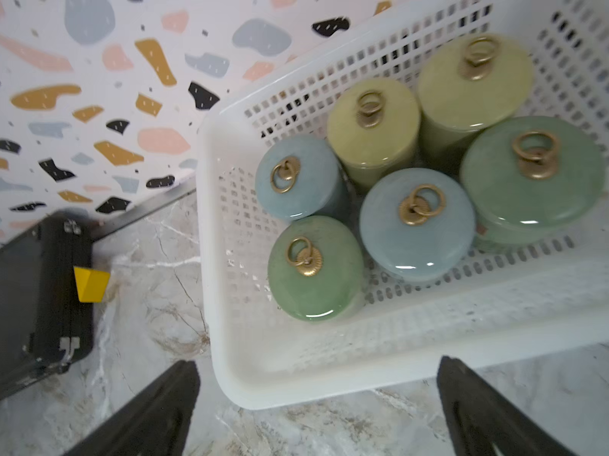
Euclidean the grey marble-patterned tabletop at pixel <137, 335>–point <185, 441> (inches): 13.2
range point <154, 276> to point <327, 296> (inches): 11.9
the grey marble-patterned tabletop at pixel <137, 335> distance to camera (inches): 14.4
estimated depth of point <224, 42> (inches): 10.8
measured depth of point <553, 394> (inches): 7.7
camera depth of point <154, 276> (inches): 15.1
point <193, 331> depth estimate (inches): 13.2
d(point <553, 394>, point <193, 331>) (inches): 14.5
